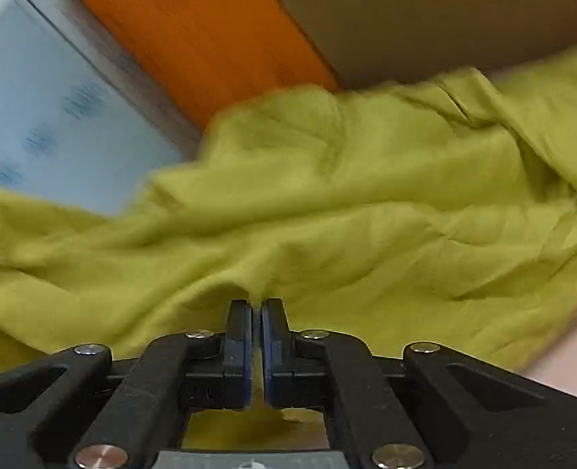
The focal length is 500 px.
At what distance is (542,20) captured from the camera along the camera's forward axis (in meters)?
0.291

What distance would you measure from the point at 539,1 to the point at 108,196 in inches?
19.30

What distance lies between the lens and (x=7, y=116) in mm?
489

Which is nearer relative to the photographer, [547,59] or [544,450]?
[544,450]

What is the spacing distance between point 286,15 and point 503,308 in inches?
11.44

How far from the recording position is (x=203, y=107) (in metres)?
0.511

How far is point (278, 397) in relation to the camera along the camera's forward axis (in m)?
0.096

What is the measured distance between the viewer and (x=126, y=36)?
0.461m

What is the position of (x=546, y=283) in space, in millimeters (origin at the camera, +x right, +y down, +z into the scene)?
(106, 22, 188)

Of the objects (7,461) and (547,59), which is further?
(547,59)

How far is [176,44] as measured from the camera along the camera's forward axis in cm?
45.0

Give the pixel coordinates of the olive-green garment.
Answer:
[332,199]

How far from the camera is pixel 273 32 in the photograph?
0.397 m

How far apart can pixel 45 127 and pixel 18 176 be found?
0.099m

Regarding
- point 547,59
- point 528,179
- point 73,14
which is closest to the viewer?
point 528,179

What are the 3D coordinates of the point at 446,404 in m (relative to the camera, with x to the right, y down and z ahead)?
(0.025, 0.026, 0.072)

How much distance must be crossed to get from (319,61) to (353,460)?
0.385 meters

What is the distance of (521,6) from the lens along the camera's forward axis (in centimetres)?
29.0
